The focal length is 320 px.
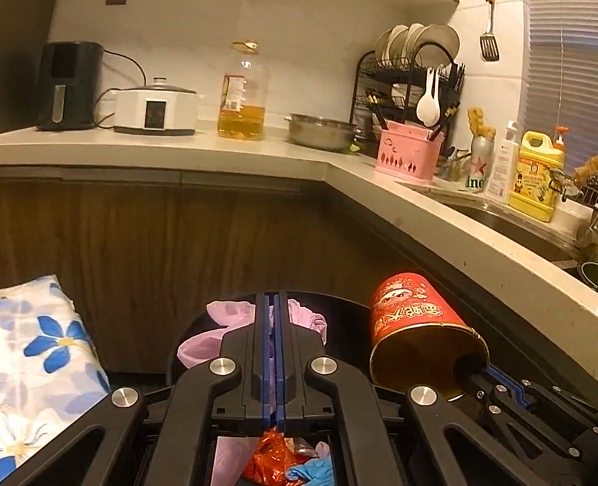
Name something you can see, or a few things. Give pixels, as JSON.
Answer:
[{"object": "pink bag", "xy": [216, 333]}]

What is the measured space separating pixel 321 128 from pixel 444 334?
38.52 inches

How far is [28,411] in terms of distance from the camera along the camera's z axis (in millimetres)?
174

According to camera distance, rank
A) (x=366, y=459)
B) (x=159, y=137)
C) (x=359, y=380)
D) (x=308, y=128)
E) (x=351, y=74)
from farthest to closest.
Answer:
(x=351, y=74) > (x=308, y=128) > (x=159, y=137) > (x=359, y=380) > (x=366, y=459)

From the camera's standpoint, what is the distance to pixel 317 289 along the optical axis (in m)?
0.833

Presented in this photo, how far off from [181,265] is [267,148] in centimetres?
38.0

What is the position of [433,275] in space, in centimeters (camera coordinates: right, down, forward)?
(20.4, 5.0, 44.8)

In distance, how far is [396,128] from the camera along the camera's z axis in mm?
742

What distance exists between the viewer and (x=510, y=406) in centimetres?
11.1

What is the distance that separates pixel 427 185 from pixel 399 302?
619 mm

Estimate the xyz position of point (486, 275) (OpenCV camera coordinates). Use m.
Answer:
(0.217, 0.040, 0.320)

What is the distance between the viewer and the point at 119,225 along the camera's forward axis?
657mm

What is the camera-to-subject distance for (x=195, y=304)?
0.809m

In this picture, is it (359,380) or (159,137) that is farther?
(159,137)

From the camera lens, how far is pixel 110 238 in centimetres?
66.1

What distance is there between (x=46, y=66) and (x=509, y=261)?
1218 mm

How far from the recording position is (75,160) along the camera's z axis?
55.1cm

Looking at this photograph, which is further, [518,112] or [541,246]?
[518,112]
